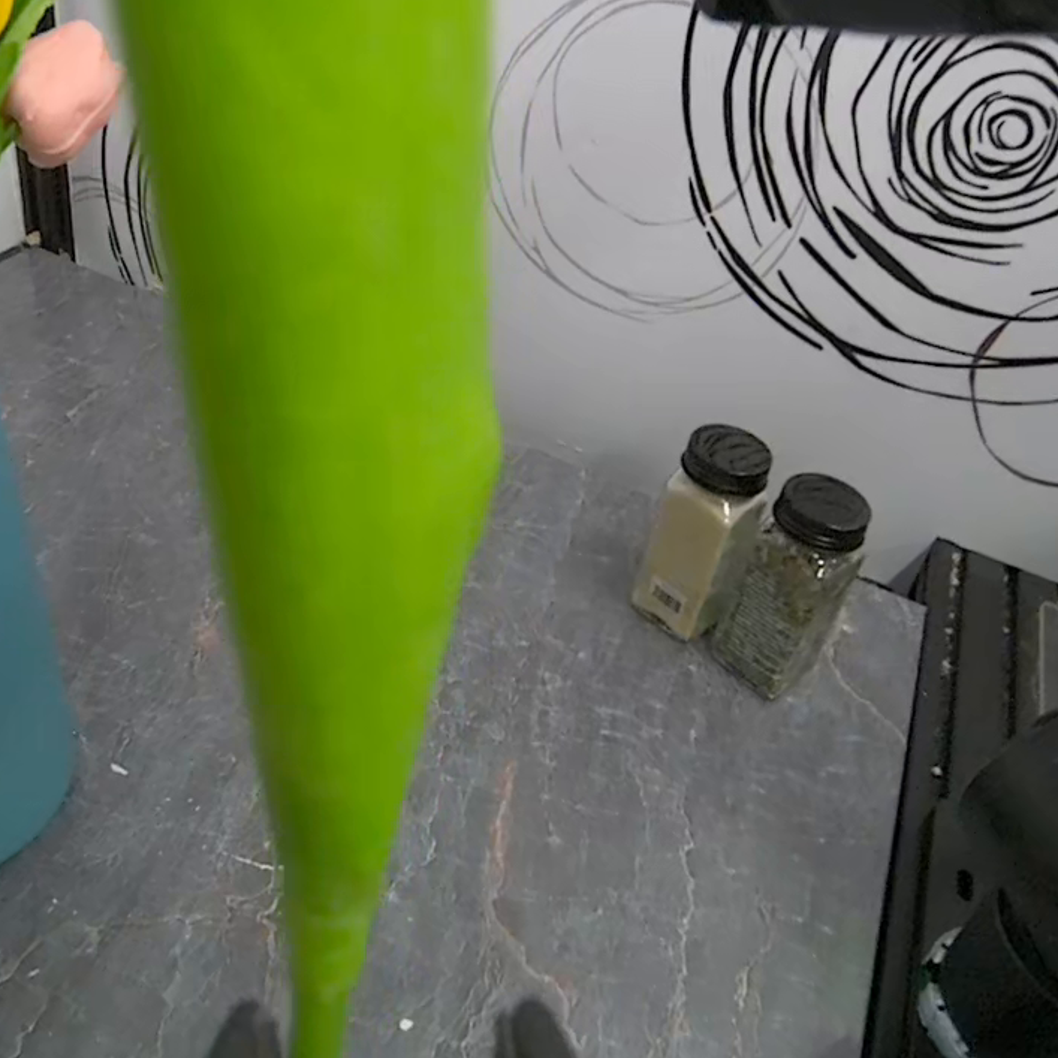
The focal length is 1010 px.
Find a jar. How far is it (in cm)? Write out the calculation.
Position in the image: (707, 531)
Edge pixels: (661, 626), (748, 432)
Apparent size = √((748 − 661)² + (626 − 432)²) = 213 px
True size ≈ 11.0 cm
Depth = focal length × true size / apparent size = 1010 × 11.0 / 213 = 52.2 cm
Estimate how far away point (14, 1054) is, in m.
0.361
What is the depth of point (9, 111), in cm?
30.1
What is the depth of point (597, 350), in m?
0.692
